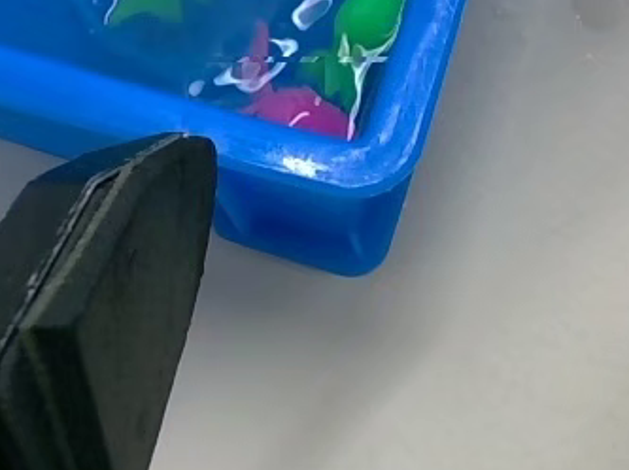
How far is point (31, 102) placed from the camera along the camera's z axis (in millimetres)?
143

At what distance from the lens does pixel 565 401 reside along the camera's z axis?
0.618 ft

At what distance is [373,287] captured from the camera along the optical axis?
0.199 metres

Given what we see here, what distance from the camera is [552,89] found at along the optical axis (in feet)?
0.704

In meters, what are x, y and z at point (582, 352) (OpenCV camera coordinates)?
(0.071, 0.031, 0.192)

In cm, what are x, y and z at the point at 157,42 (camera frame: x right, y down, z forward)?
(-4.0, -5.0, 19.7)

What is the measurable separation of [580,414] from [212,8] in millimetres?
144

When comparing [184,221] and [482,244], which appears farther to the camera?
[482,244]

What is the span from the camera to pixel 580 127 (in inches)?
8.31

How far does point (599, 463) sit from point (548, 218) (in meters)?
0.066

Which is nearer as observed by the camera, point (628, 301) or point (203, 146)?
point (203, 146)

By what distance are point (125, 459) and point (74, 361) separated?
0.56 inches

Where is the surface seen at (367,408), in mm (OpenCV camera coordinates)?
(14, 44, 193)

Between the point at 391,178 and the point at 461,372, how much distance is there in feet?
0.254

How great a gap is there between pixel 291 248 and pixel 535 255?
0.067 metres

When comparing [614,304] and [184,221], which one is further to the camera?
[614,304]

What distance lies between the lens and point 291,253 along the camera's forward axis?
7.52 inches

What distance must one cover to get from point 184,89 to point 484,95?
3.34 inches

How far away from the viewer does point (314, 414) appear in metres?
0.193

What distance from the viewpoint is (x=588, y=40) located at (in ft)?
0.722

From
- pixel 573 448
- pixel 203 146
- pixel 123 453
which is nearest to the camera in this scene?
pixel 123 453

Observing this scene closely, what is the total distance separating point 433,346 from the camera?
19.6 cm

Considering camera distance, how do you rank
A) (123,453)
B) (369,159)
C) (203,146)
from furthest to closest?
1. (369,159)
2. (203,146)
3. (123,453)
